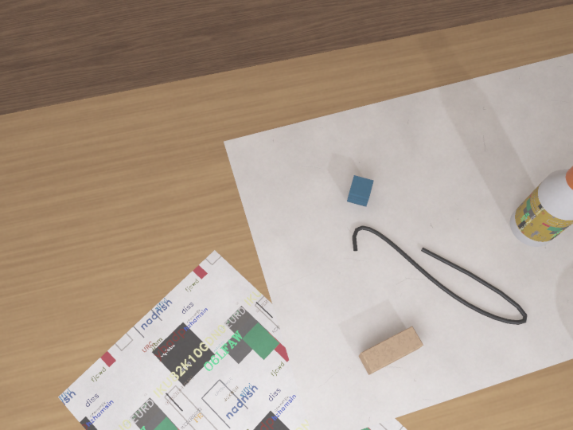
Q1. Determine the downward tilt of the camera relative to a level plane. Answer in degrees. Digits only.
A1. 66

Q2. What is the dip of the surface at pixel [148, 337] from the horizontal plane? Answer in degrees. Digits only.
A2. 0

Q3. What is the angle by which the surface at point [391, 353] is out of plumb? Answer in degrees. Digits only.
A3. 90

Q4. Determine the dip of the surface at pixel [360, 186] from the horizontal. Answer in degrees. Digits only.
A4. 0

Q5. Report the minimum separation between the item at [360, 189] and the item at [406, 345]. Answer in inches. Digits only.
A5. 5.7

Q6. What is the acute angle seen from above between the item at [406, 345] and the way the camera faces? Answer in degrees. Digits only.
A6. 62

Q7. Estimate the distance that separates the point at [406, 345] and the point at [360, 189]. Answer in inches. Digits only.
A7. 6.8

